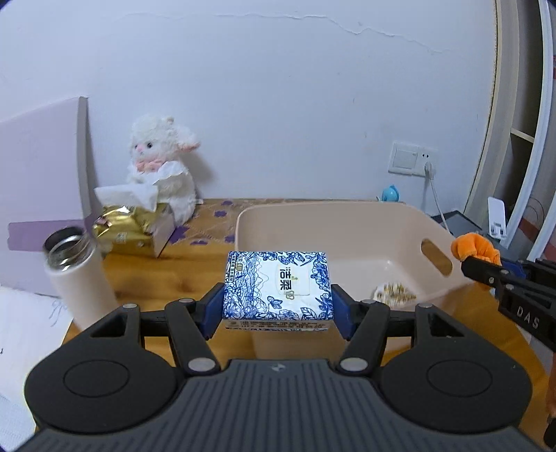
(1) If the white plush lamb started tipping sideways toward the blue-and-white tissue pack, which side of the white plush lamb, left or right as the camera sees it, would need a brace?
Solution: Right.
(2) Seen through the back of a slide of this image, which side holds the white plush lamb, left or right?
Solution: Right.
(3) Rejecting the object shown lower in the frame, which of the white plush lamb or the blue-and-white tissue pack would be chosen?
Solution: The white plush lamb.
